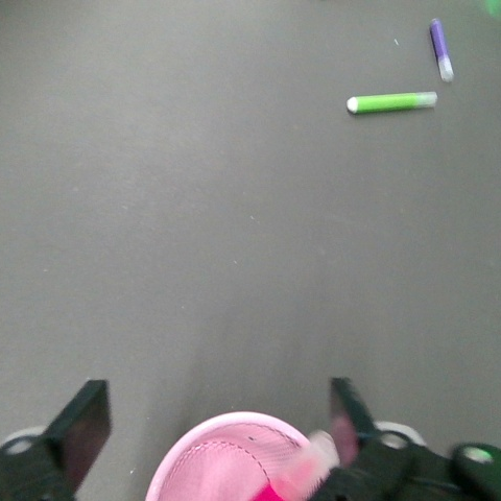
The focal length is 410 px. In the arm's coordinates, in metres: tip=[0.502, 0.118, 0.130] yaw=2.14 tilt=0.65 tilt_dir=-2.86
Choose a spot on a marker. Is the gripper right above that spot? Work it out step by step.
Marker: pixel (301, 475)
Where the gripper would land: (204, 428)
Gap right in the image ≈ 0.047 m
Gap up in the image ≈ -0.023 m
Image right, in the arm's axes = (cos(yaw), sin(yaw)) = (cos(2.14), sin(2.14)) = (-0.539, 0.842)
Image up, in the arm's axes = (-sin(yaw), cos(yaw)) = (-0.842, -0.539)
Move = gap right * image right + gap up * image up = 0.047 * (-0.539, 0.842) + (-0.023) * (-0.842, -0.539) = (-0.006, 0.052) m
Target = tip + move = (0.502, 0.118) + (-0.006, 0.052) = (0.496, 0.170) m
Length of the move = sqrt((-0.006)^2 + 0.052^2) = 0.052 m
Lined up (within 0.02 m)? 0.052 >= 0.02, so no
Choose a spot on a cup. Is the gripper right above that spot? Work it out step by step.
Cup: pixel (233, 460)
Where the gripper would land: (204, 428)
Gap right in the image ≈ 0.027 m
Gap up in the image ≈ -0.012 m
Image right, in the arm's axes = (cos(yaw), sin(yaw)) = (cos(2.14), sin(2.14)) = (-0.539, 0.842)
Image up, in the arm's axes = (-sin(yaw), cos(yaw)) = (-0.842, -0.539)
Move = gap right * image right + gap up * image up = 0.027 * (-0.539, 0.842) + (-0.012) * (-0.842, -0.539) = (-0.004, 0.029) m
Target = tip + move = (0.502, 0.118) + (-0.004, 0.029) = (0.498, 0.147) m
Length of the move = sqrt((-0.004)^2 + 0.029^2) = 0.029 m
Lined up (within 0.02 m)? 0.029 >= 0.02, so no
